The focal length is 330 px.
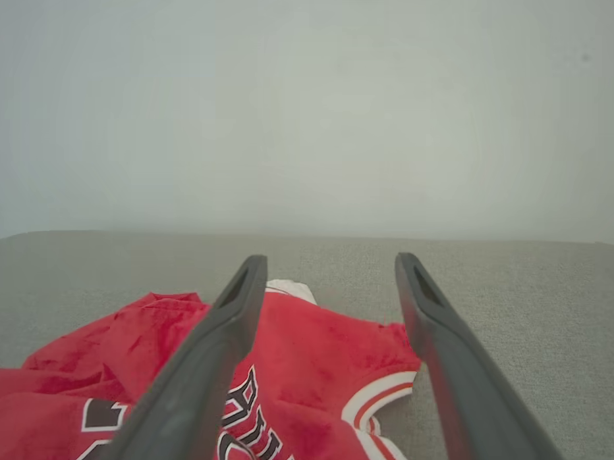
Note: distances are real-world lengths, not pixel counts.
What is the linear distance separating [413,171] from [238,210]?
334 mm

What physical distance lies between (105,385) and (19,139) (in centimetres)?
69.1

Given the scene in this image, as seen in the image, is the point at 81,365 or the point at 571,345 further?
the point at 81,365

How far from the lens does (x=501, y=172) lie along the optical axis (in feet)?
1.565

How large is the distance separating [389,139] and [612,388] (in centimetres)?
41.0

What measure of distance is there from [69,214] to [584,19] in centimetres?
98.7

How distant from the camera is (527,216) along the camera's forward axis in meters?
0.493

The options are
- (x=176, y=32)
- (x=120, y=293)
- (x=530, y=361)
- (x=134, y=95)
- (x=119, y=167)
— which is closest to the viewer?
(x=530, y=361)

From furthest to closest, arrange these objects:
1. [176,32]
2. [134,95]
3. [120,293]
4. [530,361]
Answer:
[134,95], [176,32], [120,293], [530,361]

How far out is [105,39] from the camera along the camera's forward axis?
55.6cm

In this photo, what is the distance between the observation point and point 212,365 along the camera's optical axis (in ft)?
0.232

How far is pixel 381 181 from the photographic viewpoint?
1.764 feet

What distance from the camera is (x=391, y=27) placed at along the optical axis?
436 mm

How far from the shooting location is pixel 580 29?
373mm

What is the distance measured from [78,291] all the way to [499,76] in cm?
60.2

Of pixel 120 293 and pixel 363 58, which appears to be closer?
pixel 120 293

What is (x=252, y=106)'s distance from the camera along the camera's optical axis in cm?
54.0

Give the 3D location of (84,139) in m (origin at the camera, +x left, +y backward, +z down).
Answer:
(0.420, -0.659, -0.171)

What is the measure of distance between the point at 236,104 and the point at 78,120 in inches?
12.72

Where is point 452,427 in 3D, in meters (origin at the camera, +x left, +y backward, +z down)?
(-0.029, -0.059, 0.040)

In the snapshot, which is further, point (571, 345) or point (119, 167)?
point (119, 167)

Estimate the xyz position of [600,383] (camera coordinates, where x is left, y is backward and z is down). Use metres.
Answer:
(-0.226, -0.209, 0.118)

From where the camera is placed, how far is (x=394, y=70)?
0.458 m
